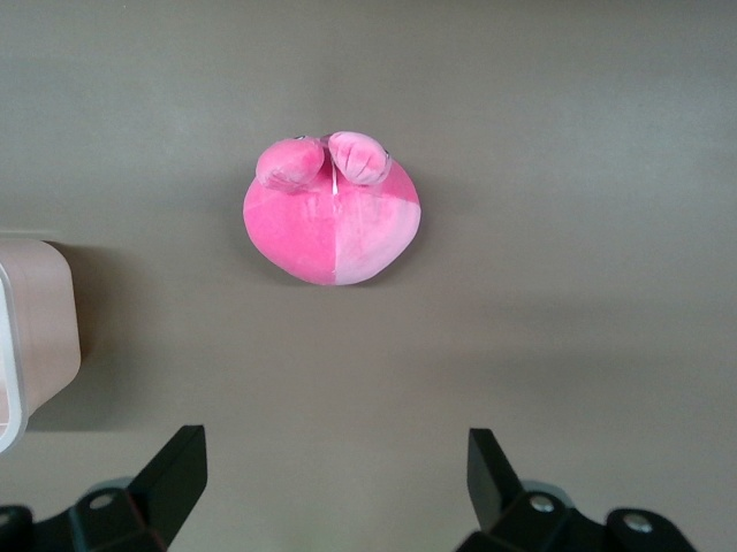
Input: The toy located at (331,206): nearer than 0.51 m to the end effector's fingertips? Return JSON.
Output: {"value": true}
